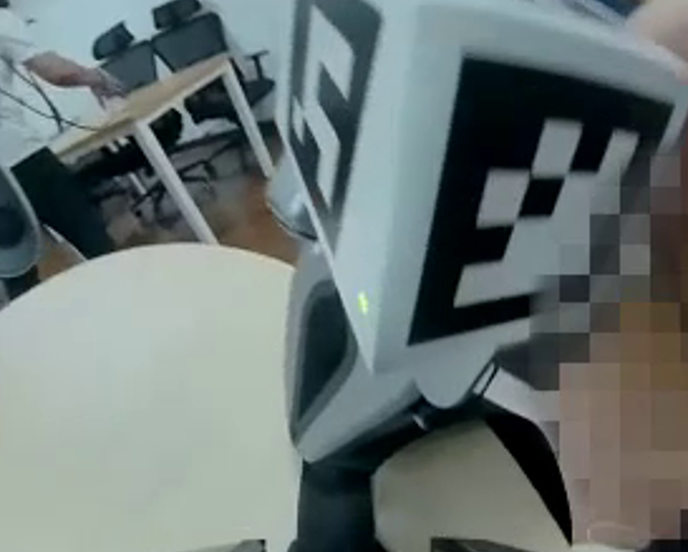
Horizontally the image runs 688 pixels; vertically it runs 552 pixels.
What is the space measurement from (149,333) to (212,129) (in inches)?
124.70

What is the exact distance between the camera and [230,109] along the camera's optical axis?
231.5cm

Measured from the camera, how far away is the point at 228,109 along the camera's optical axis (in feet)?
7.61

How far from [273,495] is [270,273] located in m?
0.18

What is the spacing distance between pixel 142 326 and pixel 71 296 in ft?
0.56

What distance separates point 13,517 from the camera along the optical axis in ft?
0.67

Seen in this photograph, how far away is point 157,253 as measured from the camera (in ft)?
1.33

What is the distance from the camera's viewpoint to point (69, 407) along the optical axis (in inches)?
10.87

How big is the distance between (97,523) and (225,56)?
215.4 centimetres

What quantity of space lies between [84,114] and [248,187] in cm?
223.0

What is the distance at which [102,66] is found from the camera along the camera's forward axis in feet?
7.17

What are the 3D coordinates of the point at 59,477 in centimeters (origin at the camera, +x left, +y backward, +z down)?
(22.3, -22.5, 14.5)

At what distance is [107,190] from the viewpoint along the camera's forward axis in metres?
2.99

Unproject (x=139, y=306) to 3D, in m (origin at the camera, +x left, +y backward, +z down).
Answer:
(0.199, -0.346, 0.024)

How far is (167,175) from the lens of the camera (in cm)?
156.3

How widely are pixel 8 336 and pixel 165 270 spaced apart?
0.868 feet

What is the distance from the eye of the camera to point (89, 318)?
361mm

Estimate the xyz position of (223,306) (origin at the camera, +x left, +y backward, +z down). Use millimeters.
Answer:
(101, -309, 23)
